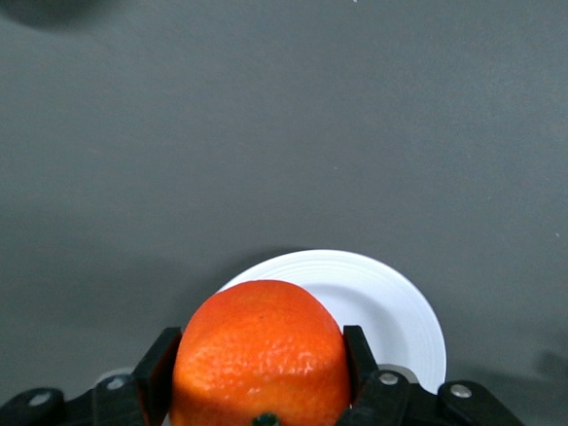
The spot at (311, 227) has a depth from the camera of 32.1 centimeters.
Seen from the camera, the spot at (461, 23) lies at a depth of 29.8 centimeters.
From the look of it, the spot at (424, 351) is 30.9 centimeters from the camera.
